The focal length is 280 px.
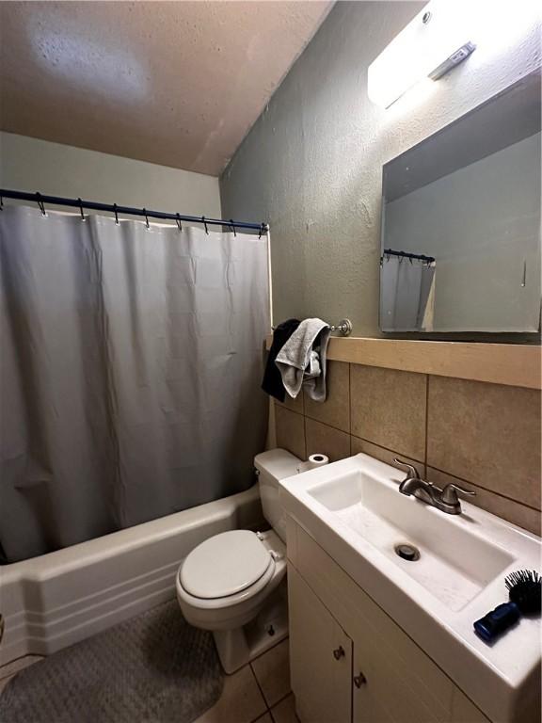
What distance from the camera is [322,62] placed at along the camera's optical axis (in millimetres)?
1097

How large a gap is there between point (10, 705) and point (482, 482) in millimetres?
1771

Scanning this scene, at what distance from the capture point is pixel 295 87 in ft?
4.07

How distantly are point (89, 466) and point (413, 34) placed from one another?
1.93 meters

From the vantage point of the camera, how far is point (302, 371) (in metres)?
1.12

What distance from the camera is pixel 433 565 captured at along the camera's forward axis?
693 mm

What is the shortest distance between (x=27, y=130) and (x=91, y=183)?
33 cm

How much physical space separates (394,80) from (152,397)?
1499 millimetres

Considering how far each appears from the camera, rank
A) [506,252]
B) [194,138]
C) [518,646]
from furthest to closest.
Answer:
1. [194,138]
2. [506,252]
3. [518,646]

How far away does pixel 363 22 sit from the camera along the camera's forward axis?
0.93m

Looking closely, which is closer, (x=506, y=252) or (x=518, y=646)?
(x=518, y=646)

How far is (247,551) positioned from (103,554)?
0.66m

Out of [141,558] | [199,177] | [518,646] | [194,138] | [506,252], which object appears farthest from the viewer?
[199,177]

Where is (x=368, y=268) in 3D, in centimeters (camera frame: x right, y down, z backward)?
(35, -33, -100)

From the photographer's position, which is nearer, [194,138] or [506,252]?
[506,252]

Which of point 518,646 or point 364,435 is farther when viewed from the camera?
point 364,435

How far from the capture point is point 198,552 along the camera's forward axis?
3.82 feet

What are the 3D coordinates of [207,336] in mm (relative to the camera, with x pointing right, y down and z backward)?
(-336, -132, -1489)

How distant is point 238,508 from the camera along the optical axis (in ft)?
5.06

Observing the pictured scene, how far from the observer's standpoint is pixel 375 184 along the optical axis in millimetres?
945

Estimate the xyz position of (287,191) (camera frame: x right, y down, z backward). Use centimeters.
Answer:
(8, -82, -136)

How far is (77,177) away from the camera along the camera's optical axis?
165cm

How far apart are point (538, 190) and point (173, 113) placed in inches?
64.4
